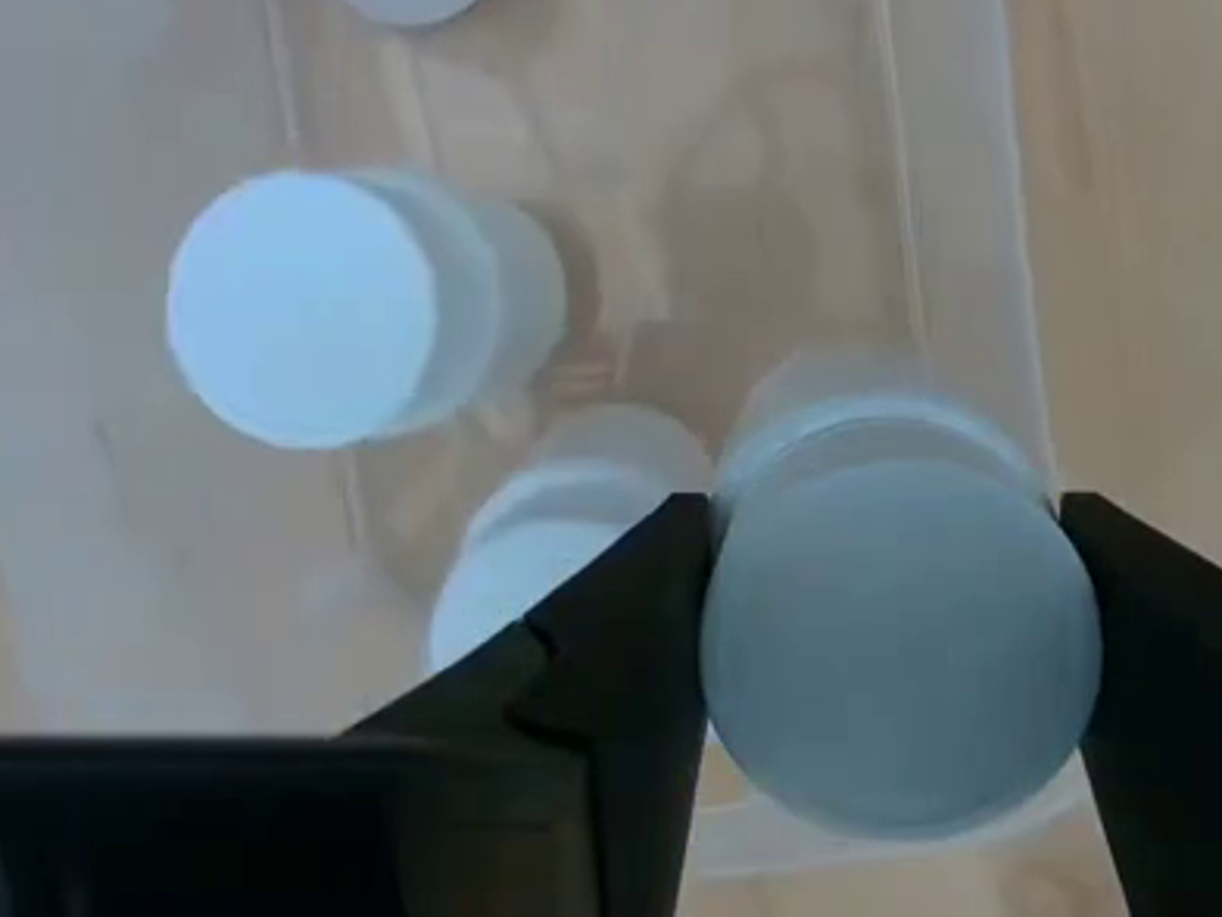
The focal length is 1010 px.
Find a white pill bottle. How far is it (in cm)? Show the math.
Location: (899, 612)
Edges: (883, 836), (926, 389)
Size in the image = √((926 - 883)² + (836 - 389)²) = 449 px
Actual size ≈ 4.4 cm
Depth = focal length × actual size / size in the image = 1010 × 4.4 / 449 = 9.9 cm
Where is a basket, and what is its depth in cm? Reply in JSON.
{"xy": [952, 169], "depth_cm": 21.2}
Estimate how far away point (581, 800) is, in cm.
6.1
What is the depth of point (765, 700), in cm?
9.1
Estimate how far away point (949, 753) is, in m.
0.090
